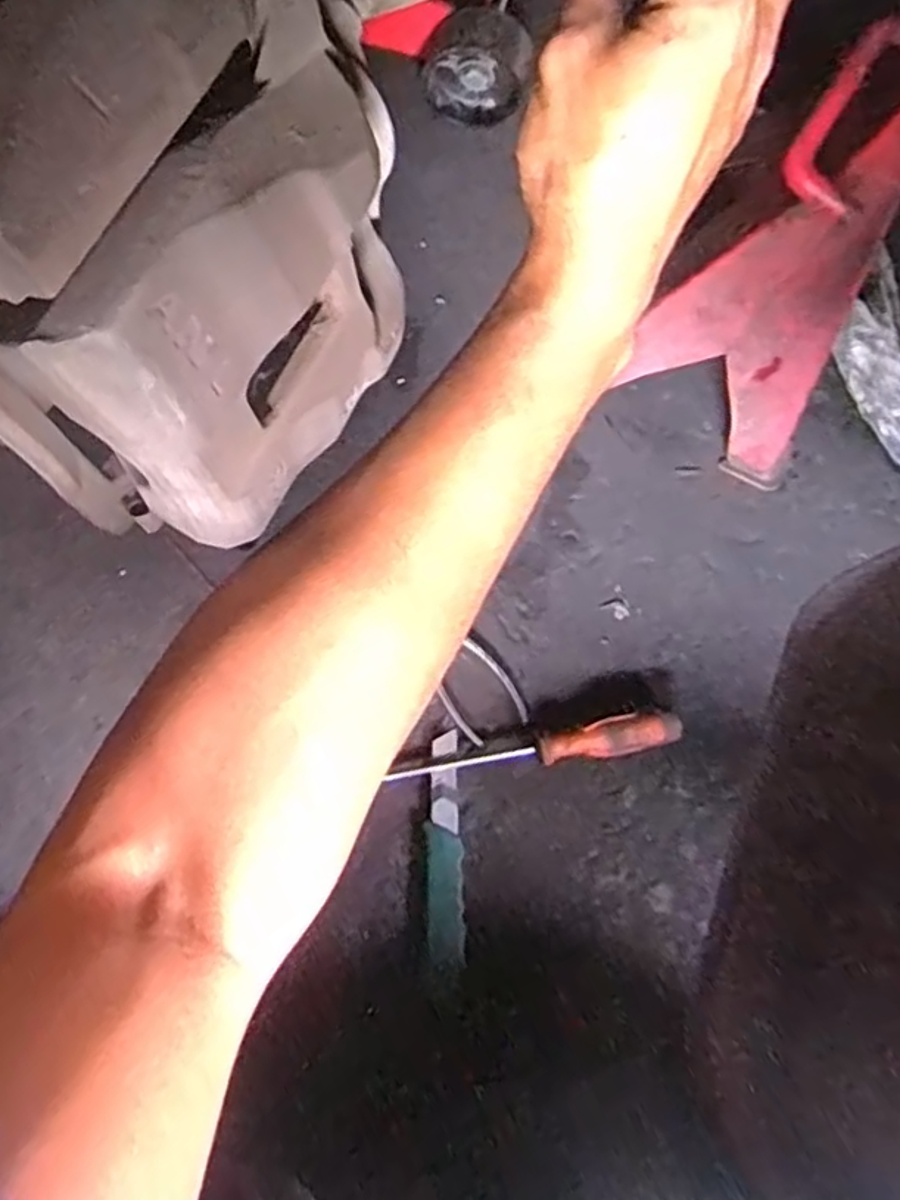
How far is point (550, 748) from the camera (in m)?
0.60
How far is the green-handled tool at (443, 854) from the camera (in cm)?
59.3
